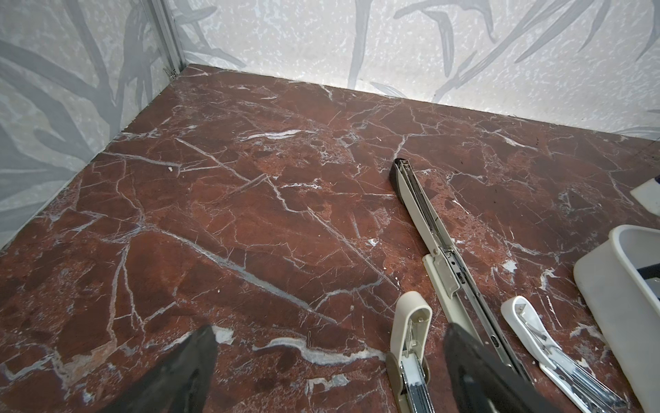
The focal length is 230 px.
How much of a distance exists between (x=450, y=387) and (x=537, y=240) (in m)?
0.238

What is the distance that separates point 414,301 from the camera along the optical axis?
173 millimetres

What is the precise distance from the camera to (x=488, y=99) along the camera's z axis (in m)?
0.550

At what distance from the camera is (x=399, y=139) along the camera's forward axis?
0.421m

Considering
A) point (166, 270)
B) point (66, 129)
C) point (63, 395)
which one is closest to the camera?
point (63, 395)

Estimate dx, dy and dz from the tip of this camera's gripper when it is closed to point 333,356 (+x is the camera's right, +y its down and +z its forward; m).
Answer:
(0.005, 0.075, 0.113)

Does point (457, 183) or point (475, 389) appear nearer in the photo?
point (475, 389)

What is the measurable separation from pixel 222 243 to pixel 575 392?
366 mm

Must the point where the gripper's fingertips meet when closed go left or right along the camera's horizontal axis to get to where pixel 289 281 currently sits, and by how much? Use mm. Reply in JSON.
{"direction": "left", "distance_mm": 40}

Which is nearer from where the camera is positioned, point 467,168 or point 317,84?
point 467,168

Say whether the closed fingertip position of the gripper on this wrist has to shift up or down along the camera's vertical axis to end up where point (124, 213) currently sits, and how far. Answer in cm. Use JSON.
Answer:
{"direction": "up", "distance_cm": 4.2}

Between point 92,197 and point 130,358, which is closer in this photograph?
point 130,358

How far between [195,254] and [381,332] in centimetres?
20.4

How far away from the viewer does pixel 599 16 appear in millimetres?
433

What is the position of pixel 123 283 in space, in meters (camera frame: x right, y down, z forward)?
(-0.196, 0.070, 0.220)

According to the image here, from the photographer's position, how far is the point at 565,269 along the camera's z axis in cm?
29.7

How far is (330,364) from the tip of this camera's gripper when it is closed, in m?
0.135

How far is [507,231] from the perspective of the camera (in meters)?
0.322

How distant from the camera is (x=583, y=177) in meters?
0.425

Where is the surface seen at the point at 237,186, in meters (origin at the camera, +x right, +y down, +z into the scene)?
(-0.122, -0.024, 0.309)

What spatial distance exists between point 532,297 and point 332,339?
0.240 metres

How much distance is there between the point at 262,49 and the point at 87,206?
417mm

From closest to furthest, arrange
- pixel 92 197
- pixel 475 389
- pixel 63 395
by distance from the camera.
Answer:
pixel 475 389, pixel 63 395, pixel 92 197

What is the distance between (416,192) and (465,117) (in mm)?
308

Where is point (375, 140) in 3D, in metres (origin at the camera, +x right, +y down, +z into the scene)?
(0.082, -0.106, 0.408)

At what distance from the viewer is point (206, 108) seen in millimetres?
402

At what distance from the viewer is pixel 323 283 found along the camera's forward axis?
24.5cm
